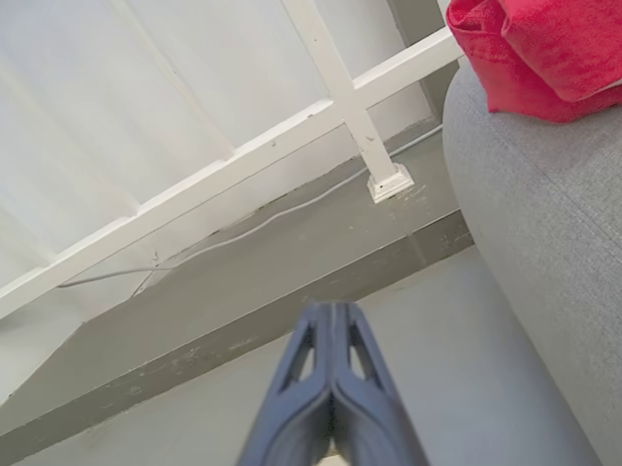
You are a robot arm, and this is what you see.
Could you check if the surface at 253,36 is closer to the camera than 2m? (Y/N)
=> Y
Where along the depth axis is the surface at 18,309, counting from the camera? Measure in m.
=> 1.016
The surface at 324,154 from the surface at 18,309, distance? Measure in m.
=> 0.726
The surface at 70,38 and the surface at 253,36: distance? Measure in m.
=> 0.338
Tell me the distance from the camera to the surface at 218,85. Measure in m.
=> 1.000
